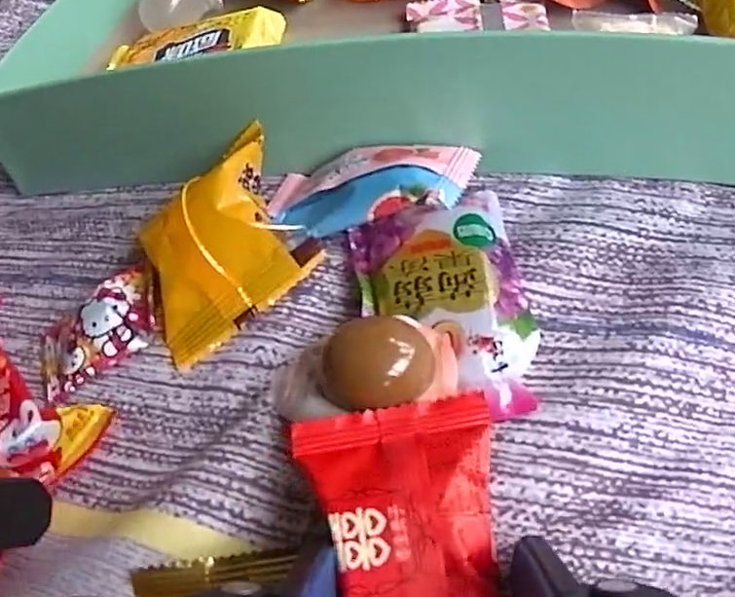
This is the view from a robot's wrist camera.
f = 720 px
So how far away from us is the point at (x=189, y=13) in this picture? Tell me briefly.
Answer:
The distance between the lens and the point at (x=189, y=13) is 35.8 centimetres.
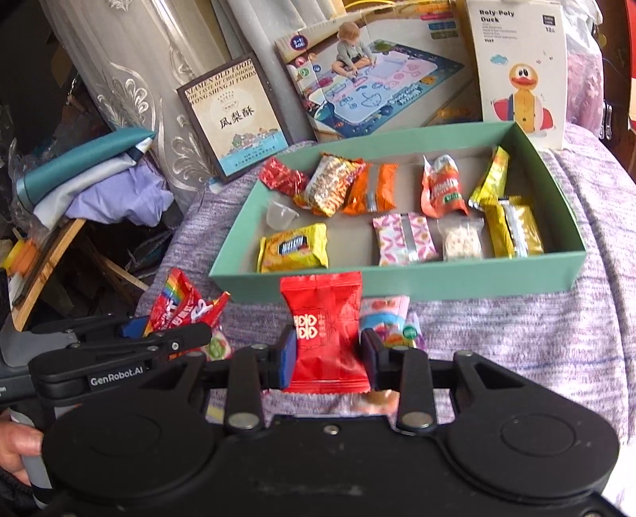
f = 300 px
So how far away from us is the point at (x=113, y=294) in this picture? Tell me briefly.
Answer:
The distance between the lens and the point at (x=113, y=294) is 145.8 centimetres.
